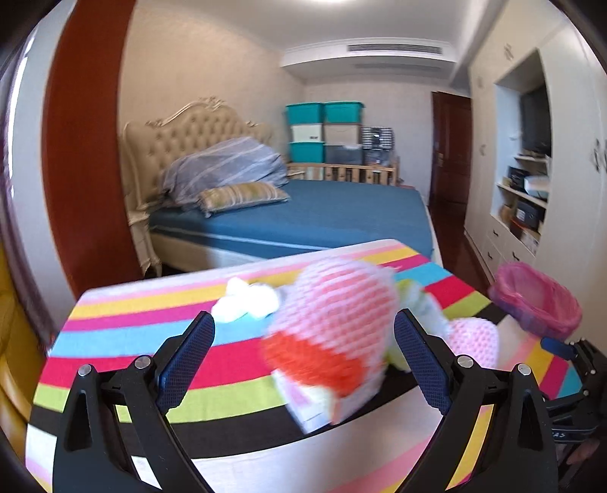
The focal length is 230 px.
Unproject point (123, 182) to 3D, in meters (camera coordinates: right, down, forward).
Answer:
(-1.426, -0.532, 1.367)

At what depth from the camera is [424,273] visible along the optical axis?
435 millimetres

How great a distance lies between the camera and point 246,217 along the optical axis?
4.081 feet

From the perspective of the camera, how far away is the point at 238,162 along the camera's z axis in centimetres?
181.4

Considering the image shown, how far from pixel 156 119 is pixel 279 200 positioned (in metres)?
1.392

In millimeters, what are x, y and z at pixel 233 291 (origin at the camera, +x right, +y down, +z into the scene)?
(-110, 63, 340)

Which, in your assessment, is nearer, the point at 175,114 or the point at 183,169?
the point at 183,169

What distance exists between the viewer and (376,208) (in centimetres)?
140.2

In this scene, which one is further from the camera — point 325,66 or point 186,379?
point 325,66

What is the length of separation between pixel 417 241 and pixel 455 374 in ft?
3.230

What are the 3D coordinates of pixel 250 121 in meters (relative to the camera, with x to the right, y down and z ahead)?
(-0.708, -1.638, 2.613)

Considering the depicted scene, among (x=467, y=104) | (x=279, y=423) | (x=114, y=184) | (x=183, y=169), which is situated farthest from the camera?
(x=467, y=104)

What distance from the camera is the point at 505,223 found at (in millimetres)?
1357

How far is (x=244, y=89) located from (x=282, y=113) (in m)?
0.958

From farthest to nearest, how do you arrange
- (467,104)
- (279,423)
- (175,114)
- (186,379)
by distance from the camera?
(467,104)
(175,114)
(279,423)
(186,379)

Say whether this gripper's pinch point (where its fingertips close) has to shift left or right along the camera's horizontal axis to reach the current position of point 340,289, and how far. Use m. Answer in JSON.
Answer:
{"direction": "right", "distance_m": 0.026}

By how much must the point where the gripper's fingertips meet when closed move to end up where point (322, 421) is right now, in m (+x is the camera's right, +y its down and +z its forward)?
(0.016, 0.130, 0.049)

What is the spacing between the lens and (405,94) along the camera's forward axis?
3069mm

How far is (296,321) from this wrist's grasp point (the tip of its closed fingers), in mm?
24

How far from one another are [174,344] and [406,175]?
13.941 ft

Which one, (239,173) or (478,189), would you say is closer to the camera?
(239,173)

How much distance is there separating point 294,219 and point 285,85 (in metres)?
3.248

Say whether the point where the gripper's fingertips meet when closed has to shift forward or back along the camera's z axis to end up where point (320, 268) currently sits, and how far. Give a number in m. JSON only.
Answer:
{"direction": "forward", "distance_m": 0.054}

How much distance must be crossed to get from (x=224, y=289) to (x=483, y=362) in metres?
0.414

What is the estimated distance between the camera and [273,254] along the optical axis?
114.1 cm

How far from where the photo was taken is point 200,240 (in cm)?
134.7

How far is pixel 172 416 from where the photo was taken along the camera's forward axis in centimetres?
17.3
